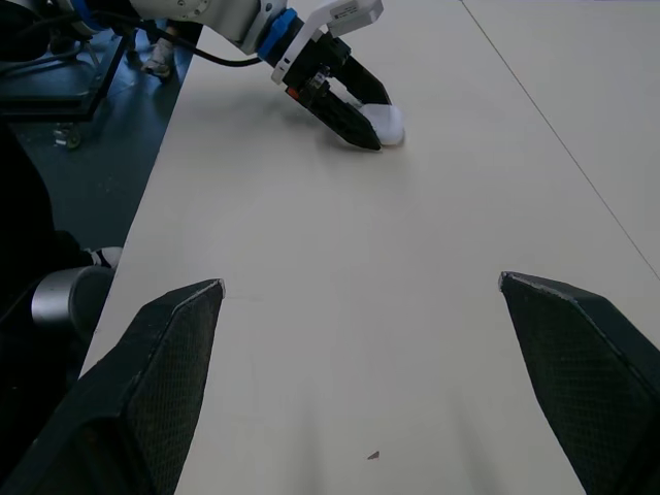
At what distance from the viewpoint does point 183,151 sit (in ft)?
1.187

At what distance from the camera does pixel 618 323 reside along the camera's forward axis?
6.8 cm

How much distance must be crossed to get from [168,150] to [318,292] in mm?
203

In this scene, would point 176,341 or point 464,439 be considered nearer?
point 176,341

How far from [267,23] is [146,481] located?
33.2cm

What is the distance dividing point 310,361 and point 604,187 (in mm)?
292

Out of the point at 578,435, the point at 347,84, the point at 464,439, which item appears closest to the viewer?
the point at 578,435

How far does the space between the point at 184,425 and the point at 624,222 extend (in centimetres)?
35.9

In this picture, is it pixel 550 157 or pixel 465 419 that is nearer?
pixel 465 419

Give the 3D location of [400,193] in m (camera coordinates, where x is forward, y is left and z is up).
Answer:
(0.338, -0.058, 0.048)

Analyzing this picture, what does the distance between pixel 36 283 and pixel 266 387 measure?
0.881ft

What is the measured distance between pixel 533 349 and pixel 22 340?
0.395 meters

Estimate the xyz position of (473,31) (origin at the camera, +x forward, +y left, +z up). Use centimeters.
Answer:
(51.8, -18.6, 28.5)

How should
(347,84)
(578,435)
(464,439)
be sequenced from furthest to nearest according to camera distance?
(347,84)
(464,439)
(578,435)

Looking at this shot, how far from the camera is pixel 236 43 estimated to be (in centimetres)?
32.9

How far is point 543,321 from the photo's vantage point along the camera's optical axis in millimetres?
84

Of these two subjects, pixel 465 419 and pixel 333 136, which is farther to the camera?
pixel 333 136

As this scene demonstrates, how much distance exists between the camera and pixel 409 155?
366mm

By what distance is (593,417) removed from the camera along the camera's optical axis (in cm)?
6.8

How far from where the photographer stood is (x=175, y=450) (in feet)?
0.236

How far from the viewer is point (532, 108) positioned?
414mm

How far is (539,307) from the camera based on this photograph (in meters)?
0.085

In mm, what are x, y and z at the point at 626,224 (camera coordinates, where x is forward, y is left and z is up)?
(315, -234, 21)
